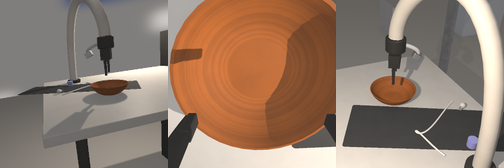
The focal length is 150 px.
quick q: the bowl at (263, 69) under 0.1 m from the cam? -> no
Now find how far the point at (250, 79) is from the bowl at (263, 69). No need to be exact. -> 0.02 m
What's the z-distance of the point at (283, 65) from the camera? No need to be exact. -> 0.18 m
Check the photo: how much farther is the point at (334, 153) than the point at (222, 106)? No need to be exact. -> 0.08 m
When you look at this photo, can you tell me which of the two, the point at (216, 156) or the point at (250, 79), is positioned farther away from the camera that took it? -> the point at (216, 156)
